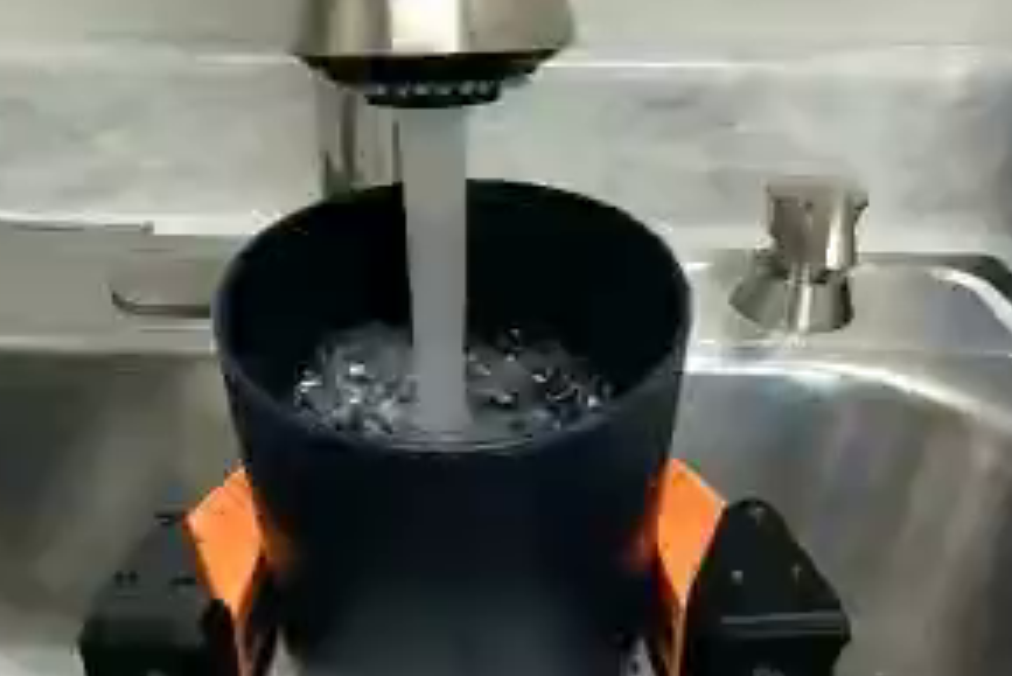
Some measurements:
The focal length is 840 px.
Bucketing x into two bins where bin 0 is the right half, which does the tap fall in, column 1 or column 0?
column 0
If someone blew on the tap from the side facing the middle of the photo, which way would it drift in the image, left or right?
right
